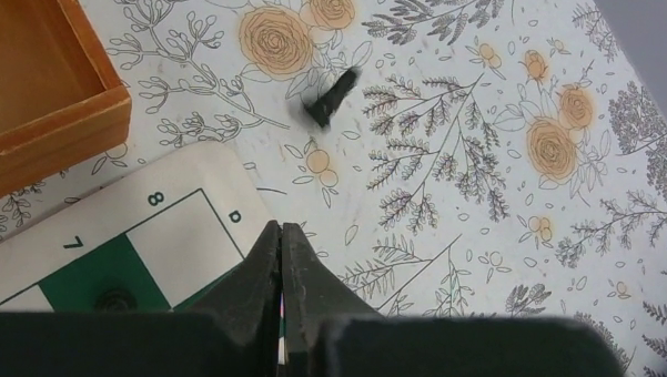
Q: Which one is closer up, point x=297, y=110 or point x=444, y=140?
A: point x=297, y=110
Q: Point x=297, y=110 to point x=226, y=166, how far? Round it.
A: around 5 cm
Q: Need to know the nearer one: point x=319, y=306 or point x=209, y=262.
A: point x=319, y=306
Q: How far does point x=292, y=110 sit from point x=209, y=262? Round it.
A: around 8 cm
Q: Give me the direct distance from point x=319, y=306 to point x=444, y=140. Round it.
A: around 21 cm
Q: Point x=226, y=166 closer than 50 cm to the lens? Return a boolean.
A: true
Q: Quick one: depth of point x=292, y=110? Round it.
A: around 24 cm
